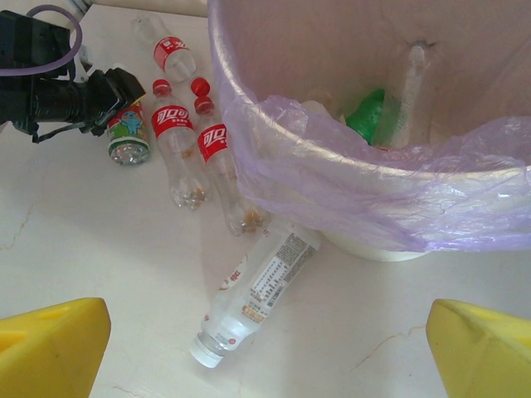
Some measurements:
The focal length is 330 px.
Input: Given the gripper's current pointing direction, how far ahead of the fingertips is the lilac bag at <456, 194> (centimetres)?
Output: 5.4 cm or so.
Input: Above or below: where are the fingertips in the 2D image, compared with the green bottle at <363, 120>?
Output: In the 2D image, the fingertips are below the green bottle at <363, 120>.
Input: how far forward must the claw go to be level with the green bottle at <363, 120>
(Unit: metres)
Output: Still 0.342 m.
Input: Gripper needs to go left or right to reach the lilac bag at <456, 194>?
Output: Right, judging by the image.
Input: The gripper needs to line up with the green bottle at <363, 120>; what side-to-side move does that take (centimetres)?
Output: For the green bottle at <363, 120>: 12.1 cm right.
